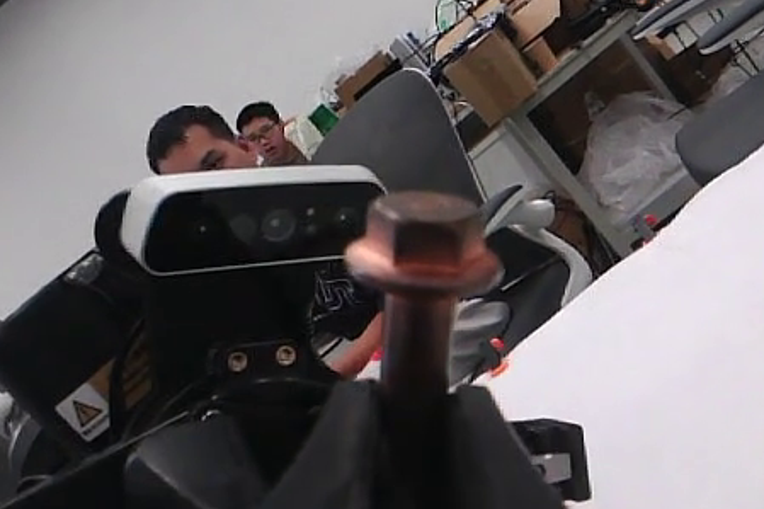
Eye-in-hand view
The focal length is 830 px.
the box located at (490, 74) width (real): 0.16 m
